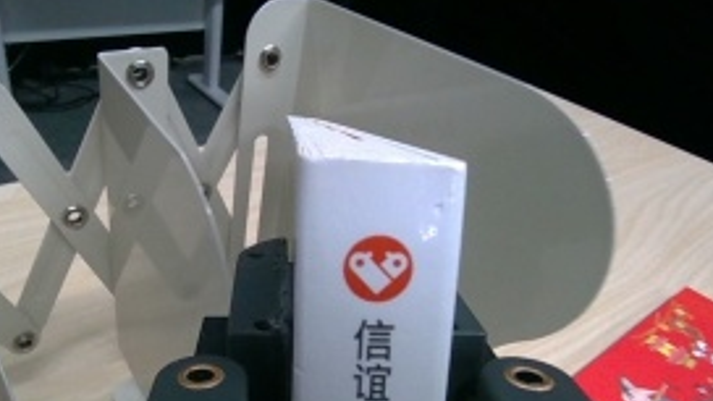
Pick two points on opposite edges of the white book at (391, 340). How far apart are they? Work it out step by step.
Actual size ≈ 1.8 cm
Endpoints: (294, 340), (449, 340)
Apparent size = 449 - 294 = 155 px
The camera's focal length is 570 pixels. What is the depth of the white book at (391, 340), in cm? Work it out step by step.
Depth = focal length * actual size / apparent size = 570 * 1.8 / 155 = 6.6 cm
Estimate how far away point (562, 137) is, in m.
0.15
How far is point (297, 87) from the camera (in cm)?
21.7
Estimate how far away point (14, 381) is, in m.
0.26
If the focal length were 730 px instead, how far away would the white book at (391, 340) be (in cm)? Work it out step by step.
Depth = focal length * actual size / apparent size = 730 * 1.8 / 155 = 8.5 cm
